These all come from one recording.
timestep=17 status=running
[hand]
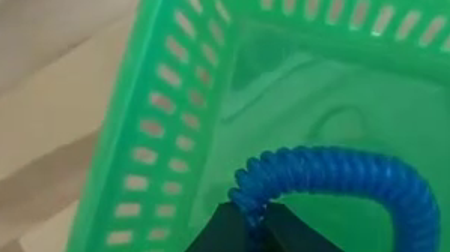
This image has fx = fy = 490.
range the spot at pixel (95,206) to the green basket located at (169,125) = 1.4 in
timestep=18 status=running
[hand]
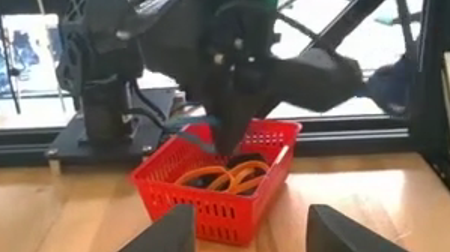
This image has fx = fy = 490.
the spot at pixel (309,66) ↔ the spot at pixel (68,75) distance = 11.8 in
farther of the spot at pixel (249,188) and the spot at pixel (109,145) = the spot at pixel (109,145)
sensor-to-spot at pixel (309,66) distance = 12.4 in
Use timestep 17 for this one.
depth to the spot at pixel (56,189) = 6.4 in
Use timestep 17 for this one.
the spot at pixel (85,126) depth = 6.5 in
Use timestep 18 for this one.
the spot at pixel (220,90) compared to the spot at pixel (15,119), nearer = the spot at pixel (220,90)
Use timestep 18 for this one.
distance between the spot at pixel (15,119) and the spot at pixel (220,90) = 17.0 in
